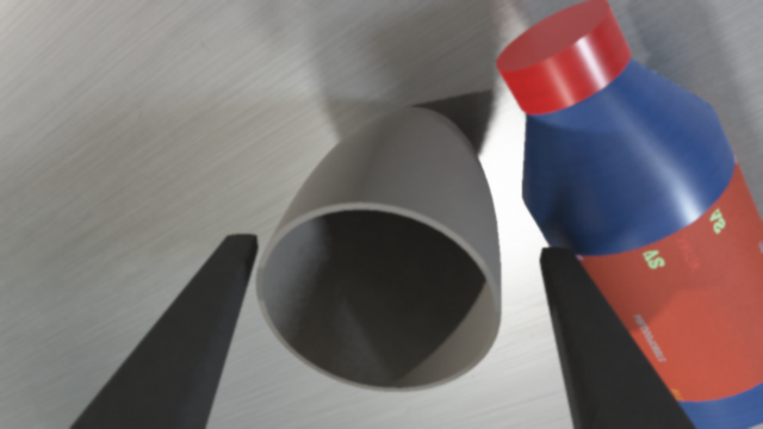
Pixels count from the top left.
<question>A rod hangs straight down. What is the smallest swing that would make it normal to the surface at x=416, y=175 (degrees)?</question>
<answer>88 degrees</answer>
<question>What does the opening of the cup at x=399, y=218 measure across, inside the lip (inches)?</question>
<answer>2.2 in</answer>
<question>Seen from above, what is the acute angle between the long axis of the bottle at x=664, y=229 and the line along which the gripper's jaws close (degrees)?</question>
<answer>56 degrees</answer>
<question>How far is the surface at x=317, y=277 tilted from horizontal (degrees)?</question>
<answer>86 degrees</answer>
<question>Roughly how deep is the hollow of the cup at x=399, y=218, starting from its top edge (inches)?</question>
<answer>2.8 in</answer>
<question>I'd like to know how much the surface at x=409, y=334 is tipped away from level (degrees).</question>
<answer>88 degrees</answer>
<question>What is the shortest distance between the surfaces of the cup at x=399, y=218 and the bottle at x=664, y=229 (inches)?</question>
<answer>0.3 in</answer>
